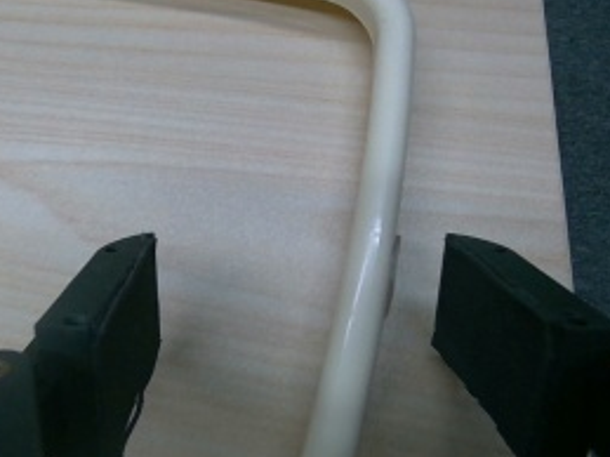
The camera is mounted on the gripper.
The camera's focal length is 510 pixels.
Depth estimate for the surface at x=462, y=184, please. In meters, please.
0.129 meters
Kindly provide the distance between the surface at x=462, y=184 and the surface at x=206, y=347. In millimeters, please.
73 millimeters
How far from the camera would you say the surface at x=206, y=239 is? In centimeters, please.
12.1 centimeters
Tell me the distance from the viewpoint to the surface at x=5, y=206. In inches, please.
4.8 inches
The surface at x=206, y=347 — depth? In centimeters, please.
11.0 centimeters
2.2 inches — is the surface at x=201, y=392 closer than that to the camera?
no
